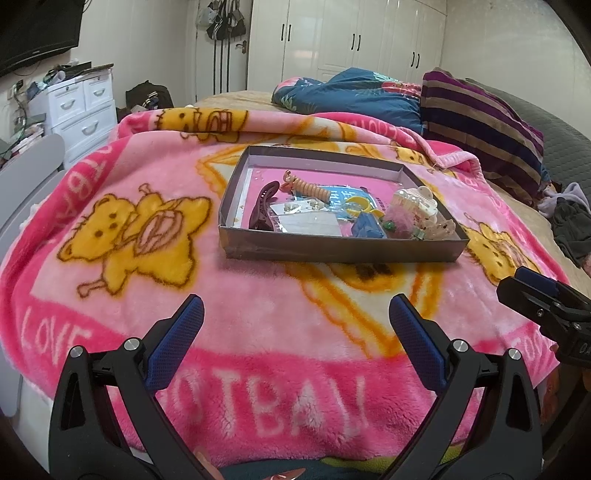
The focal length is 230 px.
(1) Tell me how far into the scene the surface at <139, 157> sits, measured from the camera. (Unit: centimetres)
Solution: 32.7 centimetres
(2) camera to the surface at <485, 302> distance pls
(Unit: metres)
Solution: 0.202 metres
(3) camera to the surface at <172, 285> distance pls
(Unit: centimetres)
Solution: 18.4 centimetres
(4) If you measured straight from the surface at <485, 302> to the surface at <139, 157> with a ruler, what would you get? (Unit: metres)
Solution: 0.587 metres
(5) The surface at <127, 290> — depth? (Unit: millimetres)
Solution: 174 millimetres
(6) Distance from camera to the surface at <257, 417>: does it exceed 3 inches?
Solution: yep
